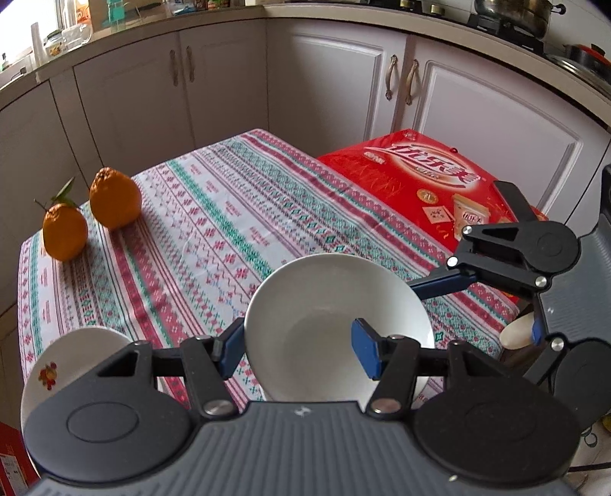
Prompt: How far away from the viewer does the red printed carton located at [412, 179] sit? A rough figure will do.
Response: 482 millimetres

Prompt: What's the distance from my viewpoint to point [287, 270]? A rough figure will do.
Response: 170 millimetres

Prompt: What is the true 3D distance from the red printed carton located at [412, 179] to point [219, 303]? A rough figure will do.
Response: 395 millimetres

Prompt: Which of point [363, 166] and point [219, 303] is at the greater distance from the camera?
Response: point [363, 166]

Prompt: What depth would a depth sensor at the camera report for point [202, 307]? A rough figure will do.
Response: 291 millimetres

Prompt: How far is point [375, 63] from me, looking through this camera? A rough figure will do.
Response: 675 millimetres

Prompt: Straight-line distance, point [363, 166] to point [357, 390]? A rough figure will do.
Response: 429 millimetres

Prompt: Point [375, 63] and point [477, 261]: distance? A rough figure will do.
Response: 778 millimetres

